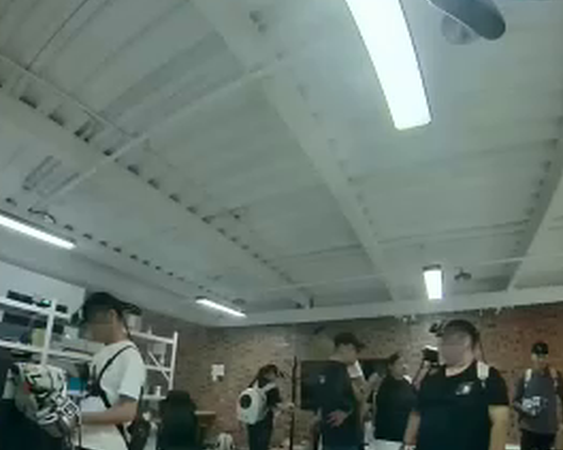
<question>Compare the spot at (84, 231) with the spot at (361, 94): which one is closer to the camera?</question>
<answer>The spot at (361, 94).</answer>
<question>How far does the spot at (171, 86) lie from the point of view of this shot?</question>
<answer>About 2.01 metres.</answer>
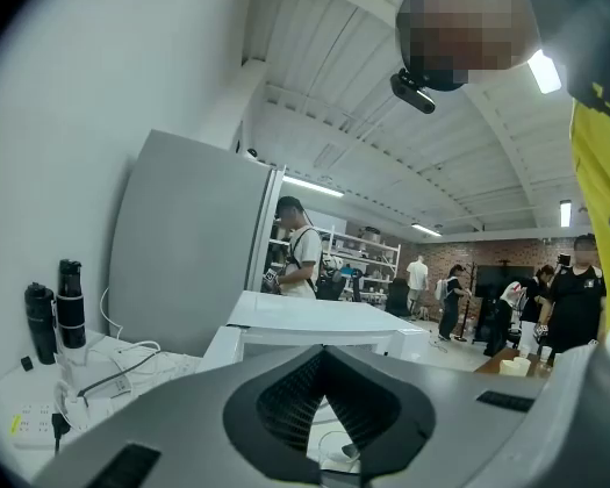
<question>Compare the spot at (248, 202) with the spot at (316, 199): which one is closer to the camera?</question>
<answer>The spot at (248, 202).</answer>
<question>How far does the spot at (418, 243) lie from the point of view of this shot?</question>
<answer>About 4.81 metres.</answer>
